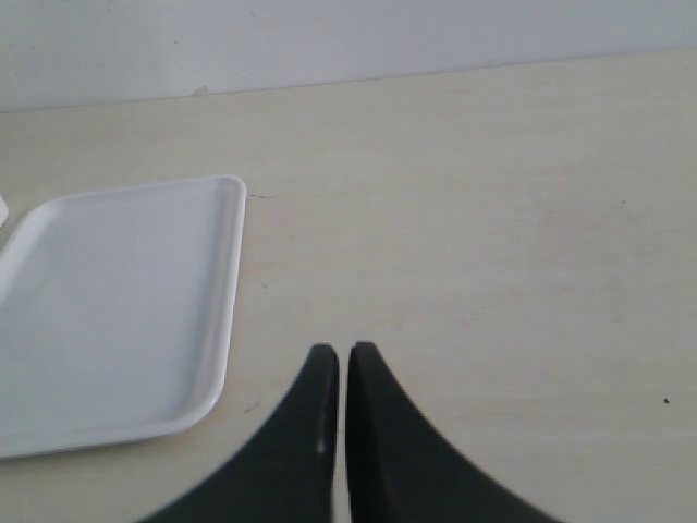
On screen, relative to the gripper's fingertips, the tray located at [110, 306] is higher.
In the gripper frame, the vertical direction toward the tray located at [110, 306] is down.
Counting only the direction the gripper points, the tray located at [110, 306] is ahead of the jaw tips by 24.5 cm.
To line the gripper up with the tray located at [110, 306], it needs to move 16.5 cm left.
